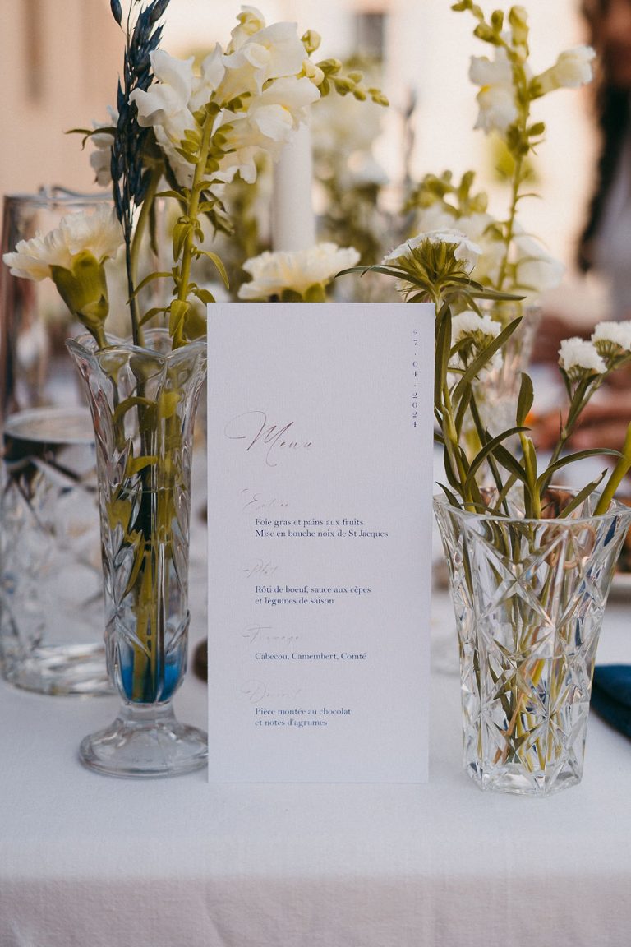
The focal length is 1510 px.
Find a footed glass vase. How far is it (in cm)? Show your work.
Location: (143, 542)
Opposite edges: (147, 334), (147, 773)
Apparent size = 773 − 334 = 439 px
Real size ≈ 19.7 cm
Distance from the camera = focal length × real size / apparent size = 1510 × 19.7 / 439 = 67.8 cm
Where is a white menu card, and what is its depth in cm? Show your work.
Location: (320, 542)
Opposite edges: (317, 780), (320, 303)
Apparent size = √((320 − 317)² + (780 − 303)²) = 477 px
Real size ≈ 21.2 cm
Distance from the camera = focal length × real size / apparent size = 1510 × 21.2 / 477 = 67.1 cm
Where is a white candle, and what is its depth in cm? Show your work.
Location: (293, 194)
Opposite edges: (291, 249), (301, 124)
Apparent size = √((301 − 291)² + (249 − 124)²) = 125 px
Real size ≈ 7.0 cm
Distance from the camera = focal length × real size / apparent size = 1510 × 7.0 / 125 = 84.6 cm
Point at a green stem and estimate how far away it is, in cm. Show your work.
Location: (194, 224)
Opposite edges: (175, 348), (209, 113)
Apparent size = √((209 − 175)² + (348 − 113)²) = 237 px
Real size ≈ 10.3 cm
Distance from the camera = focal length × real size / apparent size = 1510 × 10.3 / 237 = 65.6 cm
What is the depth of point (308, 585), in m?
0.672
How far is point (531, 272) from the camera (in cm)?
81.0
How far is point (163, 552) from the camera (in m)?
0.678
